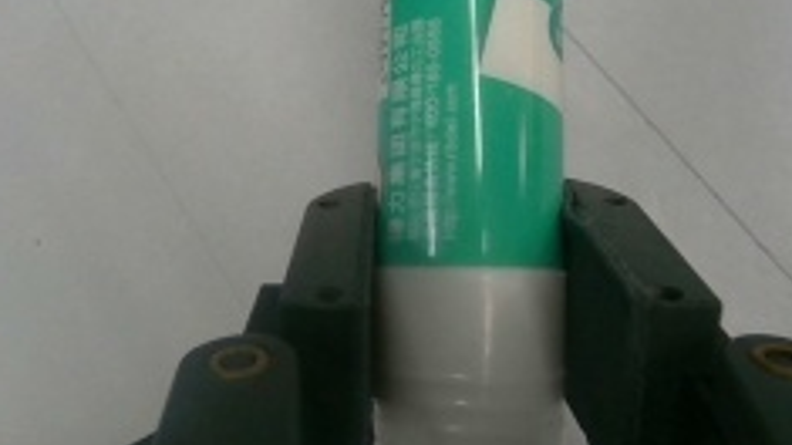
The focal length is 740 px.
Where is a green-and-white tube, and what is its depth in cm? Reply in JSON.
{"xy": [473, 271], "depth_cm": 7.5}
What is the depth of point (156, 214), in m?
0.170
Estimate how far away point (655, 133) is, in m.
0.150
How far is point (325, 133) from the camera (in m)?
0.166
